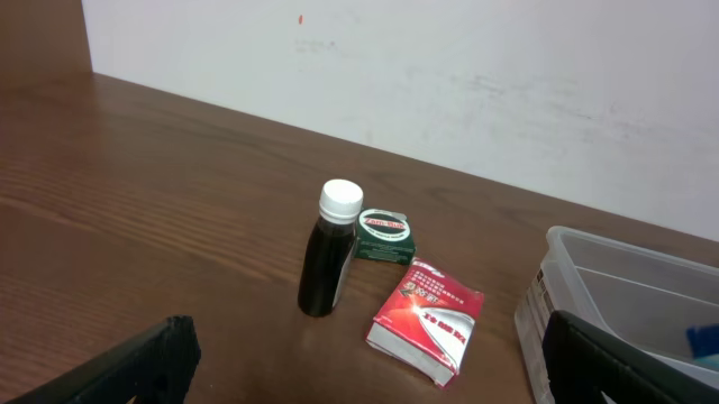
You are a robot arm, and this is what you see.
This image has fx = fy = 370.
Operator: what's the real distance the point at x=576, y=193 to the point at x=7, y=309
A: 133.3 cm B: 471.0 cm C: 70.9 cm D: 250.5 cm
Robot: C
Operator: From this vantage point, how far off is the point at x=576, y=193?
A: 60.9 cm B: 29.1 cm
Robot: A
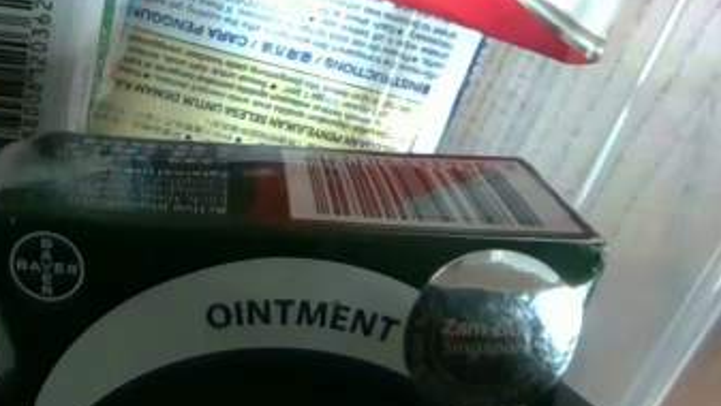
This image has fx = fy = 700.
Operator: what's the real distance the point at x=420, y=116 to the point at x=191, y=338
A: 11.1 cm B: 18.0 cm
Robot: A
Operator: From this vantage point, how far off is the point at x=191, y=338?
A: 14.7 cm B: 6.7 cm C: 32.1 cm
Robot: B
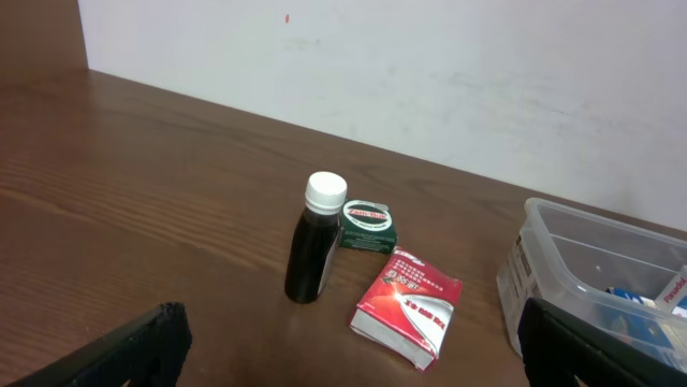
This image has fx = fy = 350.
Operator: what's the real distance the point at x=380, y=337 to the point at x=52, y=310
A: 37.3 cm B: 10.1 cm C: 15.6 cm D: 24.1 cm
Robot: D
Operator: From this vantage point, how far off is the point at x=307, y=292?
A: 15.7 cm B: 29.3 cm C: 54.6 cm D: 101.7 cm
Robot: B
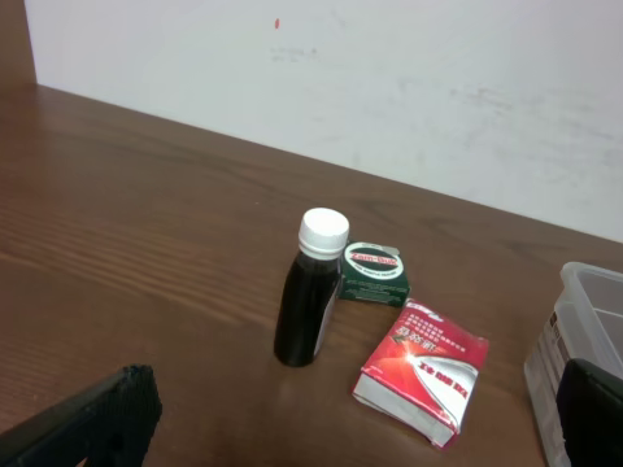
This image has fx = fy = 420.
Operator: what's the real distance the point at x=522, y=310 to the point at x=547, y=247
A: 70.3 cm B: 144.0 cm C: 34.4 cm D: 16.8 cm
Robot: D
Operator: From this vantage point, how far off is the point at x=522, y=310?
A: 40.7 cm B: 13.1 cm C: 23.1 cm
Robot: A
